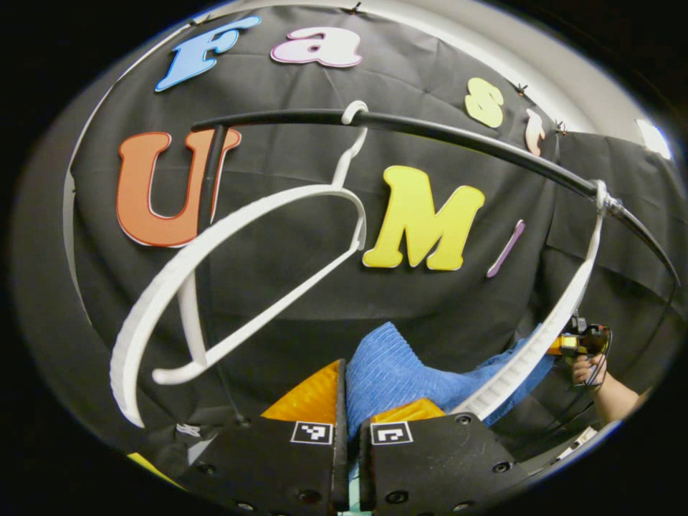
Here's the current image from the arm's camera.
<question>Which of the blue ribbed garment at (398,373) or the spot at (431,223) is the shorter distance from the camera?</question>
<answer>The blue ribbed garment at (398,373)</answer>
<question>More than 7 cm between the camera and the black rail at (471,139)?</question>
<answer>Yep</answer>
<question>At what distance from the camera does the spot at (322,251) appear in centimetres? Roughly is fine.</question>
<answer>50 cm</answer>
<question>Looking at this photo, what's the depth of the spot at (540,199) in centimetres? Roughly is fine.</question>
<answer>64 cm</answer>
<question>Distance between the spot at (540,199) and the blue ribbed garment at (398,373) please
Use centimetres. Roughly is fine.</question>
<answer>99 cm</answer>
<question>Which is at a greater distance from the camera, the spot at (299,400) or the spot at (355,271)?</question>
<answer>The spot at (355,271)</answer>
